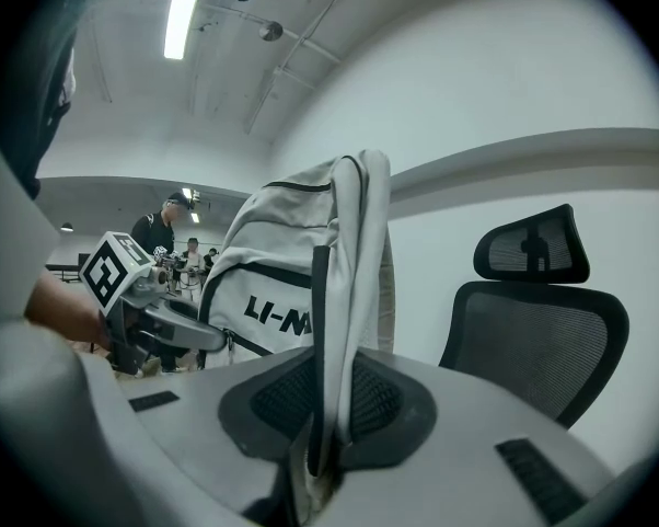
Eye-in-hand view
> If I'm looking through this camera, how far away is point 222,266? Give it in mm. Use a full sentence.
The distance from the camera to point 222,266 is 174 mm.
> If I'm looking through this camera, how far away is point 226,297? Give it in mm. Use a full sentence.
The distance from the camera to point 226,297 is 173 mm.
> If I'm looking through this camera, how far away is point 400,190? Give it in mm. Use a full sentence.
The distance from the camera to point 400,190 is 748 mm.
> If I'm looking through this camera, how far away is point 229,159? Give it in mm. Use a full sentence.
The distance from the camera to point 229,159 is 1751 mm.
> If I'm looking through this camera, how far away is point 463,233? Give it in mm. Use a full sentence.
The distance from the camera to point 463,233 is 525 mm.
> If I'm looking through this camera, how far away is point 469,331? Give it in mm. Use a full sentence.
The distance from the camera to point 469,331 is 401 mm.
